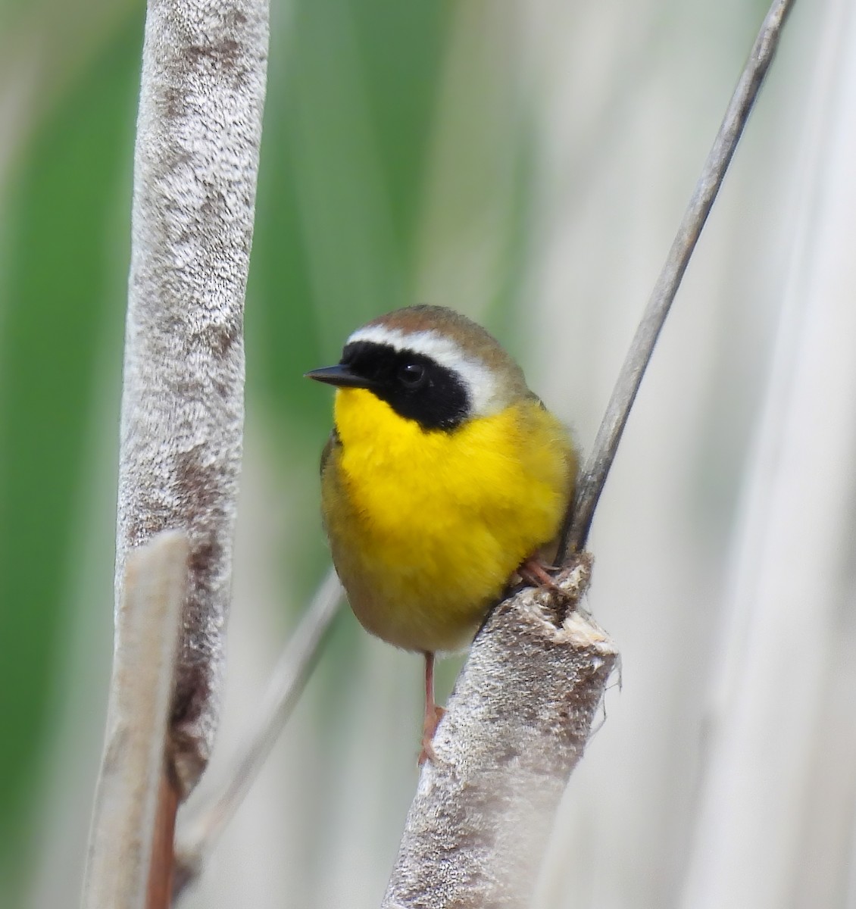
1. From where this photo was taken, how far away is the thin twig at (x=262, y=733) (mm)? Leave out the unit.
243
